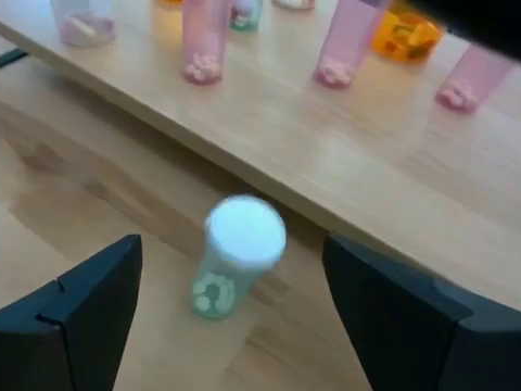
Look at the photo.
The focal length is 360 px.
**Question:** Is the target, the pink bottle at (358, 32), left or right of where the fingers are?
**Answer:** Right.

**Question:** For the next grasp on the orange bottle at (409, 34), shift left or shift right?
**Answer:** Right.

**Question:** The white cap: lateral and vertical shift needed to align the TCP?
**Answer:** Right by 0.2 cm, then up by 0.3 cm.

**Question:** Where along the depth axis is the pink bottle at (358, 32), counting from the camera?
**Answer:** 17.4 cm.

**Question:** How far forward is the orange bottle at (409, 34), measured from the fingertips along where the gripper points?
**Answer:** 13.8 cm.

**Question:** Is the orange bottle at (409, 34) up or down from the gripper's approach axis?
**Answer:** Up.

